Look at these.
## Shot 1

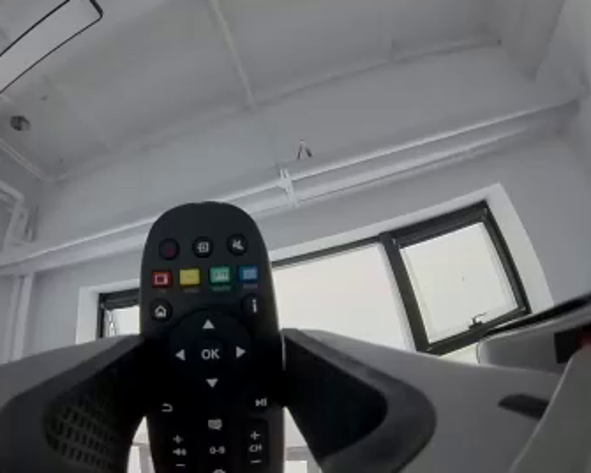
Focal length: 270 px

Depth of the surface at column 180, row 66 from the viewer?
180 cm

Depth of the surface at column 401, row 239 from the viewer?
208 cm

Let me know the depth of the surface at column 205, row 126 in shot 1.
223 cm

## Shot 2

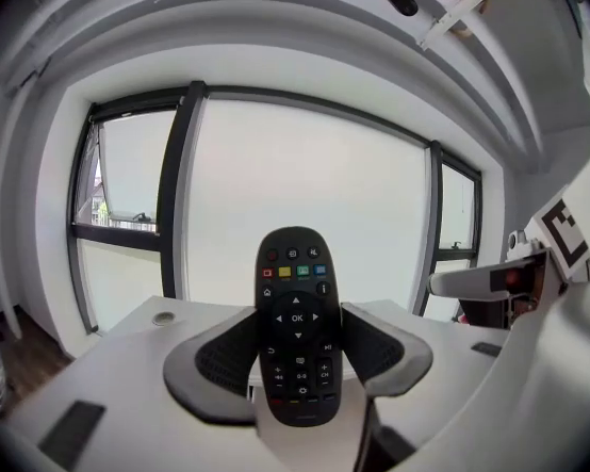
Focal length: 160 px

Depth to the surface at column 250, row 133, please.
76 cm

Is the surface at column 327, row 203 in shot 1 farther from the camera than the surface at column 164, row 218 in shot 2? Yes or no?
yes

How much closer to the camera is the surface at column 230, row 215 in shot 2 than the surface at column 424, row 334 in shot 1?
105 cm

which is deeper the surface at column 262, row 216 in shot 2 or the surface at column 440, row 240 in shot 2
the surface at column 440, row 240 in shot 2

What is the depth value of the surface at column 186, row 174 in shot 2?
70 cm

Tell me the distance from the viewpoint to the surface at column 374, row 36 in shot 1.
207 cm

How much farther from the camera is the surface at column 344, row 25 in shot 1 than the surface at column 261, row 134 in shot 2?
115 cm

